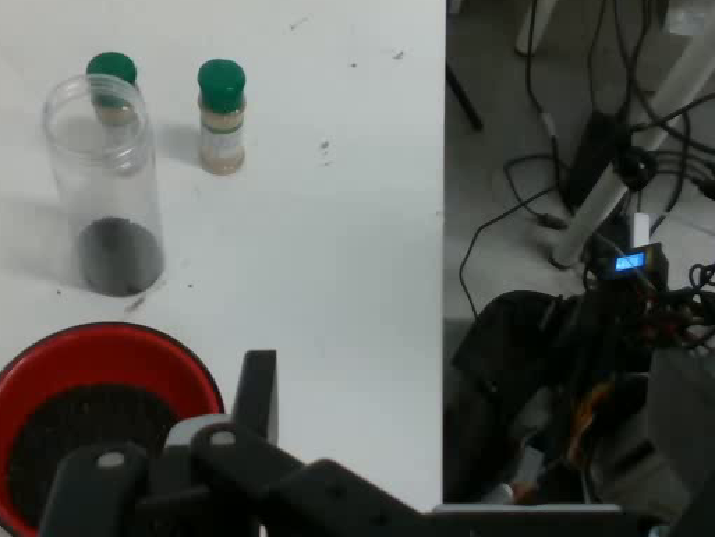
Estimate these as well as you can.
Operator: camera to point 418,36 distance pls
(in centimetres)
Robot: Around 82 cm
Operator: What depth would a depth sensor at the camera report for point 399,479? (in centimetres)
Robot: Around 60 cm
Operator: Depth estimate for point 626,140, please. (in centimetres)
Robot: Around 92 cm
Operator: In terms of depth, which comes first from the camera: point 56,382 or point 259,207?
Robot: Point 56,382
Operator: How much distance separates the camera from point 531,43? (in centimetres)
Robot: Around 155 cm
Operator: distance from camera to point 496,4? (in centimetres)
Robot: Around 165 cm
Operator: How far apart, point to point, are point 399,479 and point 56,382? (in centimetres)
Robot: Around 25 cm
